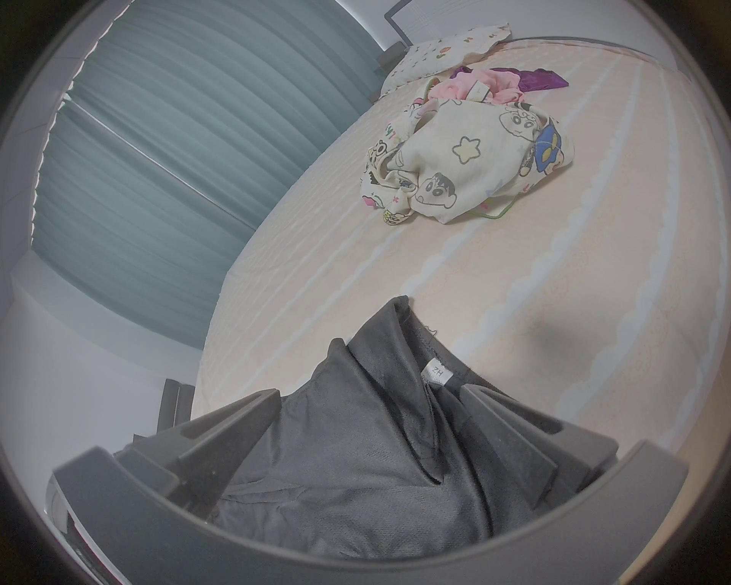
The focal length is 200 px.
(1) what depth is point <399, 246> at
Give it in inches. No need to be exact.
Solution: 9
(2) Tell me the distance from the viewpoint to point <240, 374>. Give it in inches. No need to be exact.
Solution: 14
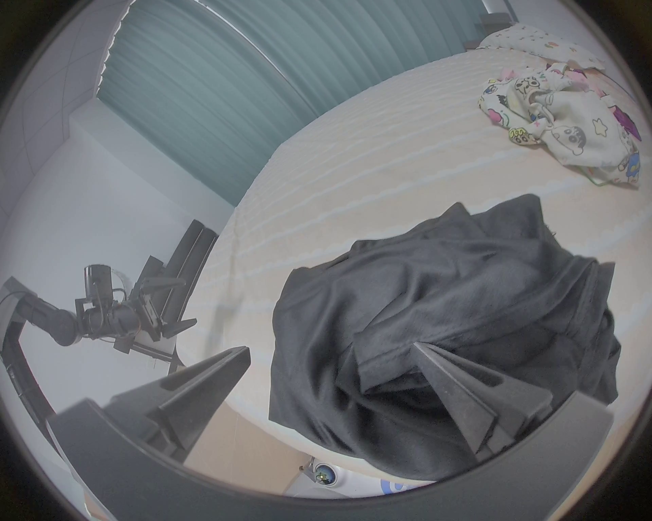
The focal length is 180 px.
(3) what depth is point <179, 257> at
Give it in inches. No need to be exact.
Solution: 62
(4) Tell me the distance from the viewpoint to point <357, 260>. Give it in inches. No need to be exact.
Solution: 7
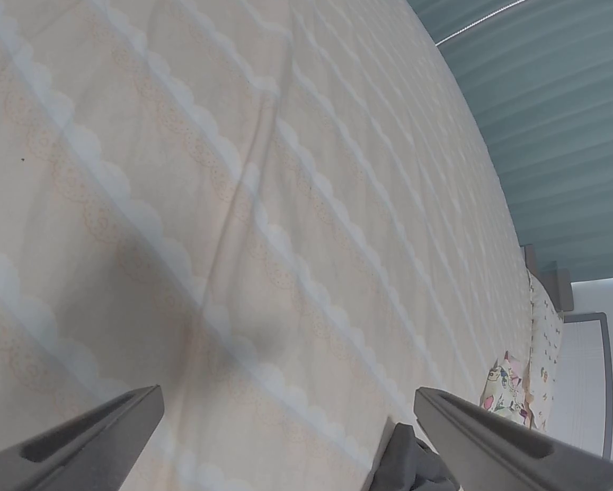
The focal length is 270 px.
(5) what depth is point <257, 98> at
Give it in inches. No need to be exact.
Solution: 8
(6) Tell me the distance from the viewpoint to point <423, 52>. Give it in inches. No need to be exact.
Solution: 27
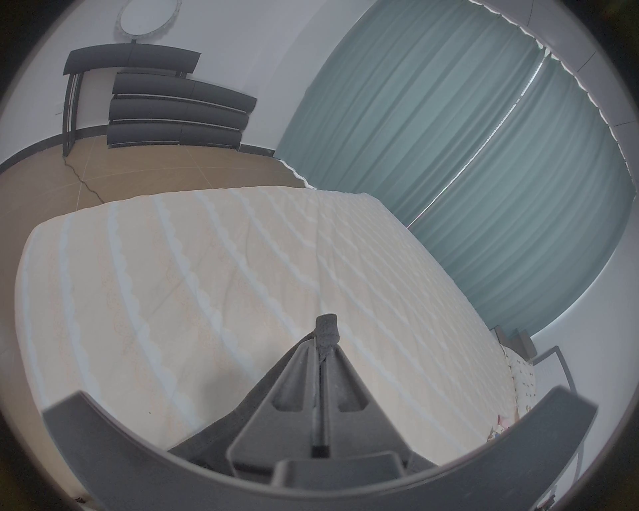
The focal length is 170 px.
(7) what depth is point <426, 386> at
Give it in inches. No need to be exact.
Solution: 10
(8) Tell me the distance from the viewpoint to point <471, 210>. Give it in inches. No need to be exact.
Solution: 40
